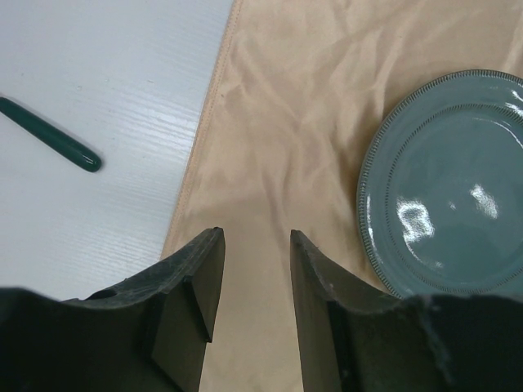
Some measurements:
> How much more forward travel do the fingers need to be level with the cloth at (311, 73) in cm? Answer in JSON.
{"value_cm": 16.7}
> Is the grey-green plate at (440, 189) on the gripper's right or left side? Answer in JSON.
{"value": "right"}
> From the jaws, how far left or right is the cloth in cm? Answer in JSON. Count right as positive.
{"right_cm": 4.1}
